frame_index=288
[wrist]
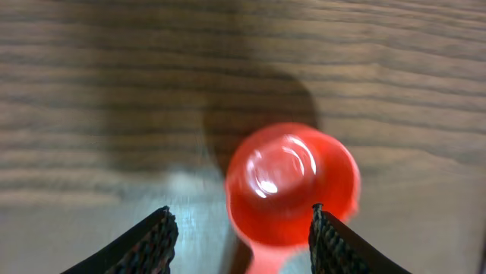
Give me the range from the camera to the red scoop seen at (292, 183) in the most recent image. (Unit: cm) about 14 cm
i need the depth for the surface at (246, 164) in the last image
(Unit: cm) about 13 cm
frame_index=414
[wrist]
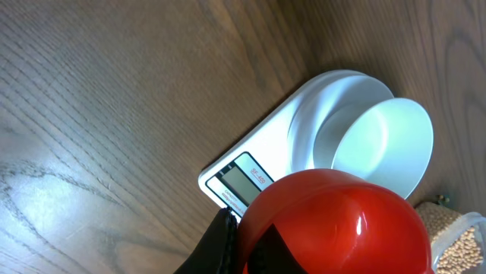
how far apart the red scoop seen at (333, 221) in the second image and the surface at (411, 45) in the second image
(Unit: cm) about 30 cm
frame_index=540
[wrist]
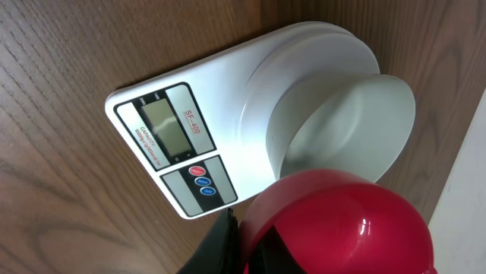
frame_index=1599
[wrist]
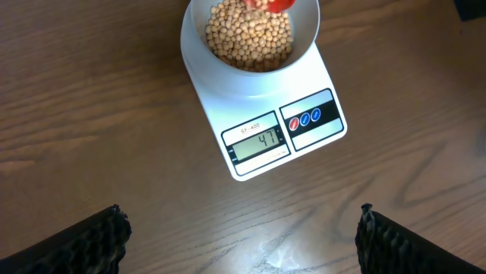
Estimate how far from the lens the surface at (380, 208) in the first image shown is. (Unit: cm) about 17 cm
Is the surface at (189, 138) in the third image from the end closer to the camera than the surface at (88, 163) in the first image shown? nope
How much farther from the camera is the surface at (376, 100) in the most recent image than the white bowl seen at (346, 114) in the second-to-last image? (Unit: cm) 10 cm
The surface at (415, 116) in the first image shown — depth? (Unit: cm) about 16 cm
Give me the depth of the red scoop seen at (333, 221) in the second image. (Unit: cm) about 11 cm
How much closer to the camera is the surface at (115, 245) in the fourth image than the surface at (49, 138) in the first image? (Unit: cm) 3 cm
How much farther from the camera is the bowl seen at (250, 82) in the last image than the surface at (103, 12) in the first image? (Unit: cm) 14 cm
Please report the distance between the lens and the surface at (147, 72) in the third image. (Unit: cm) about 18 cm
